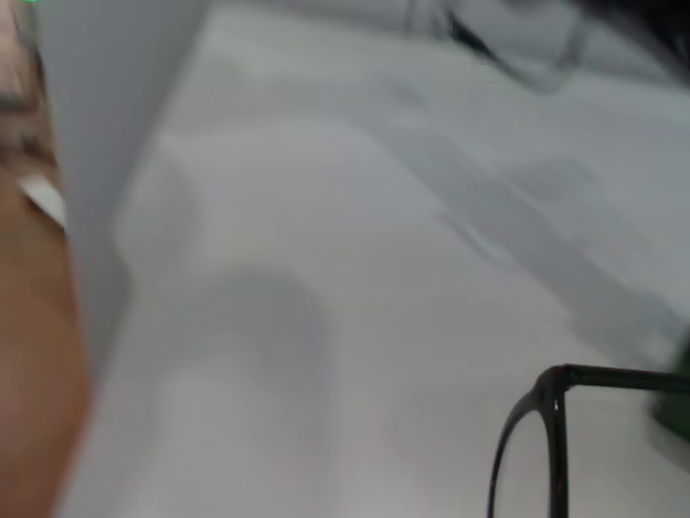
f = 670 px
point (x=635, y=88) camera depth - 731 mm
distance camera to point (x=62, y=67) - 691 mm
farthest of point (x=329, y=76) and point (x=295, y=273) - point (x=329, y=76)
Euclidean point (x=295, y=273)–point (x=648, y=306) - 246 mm
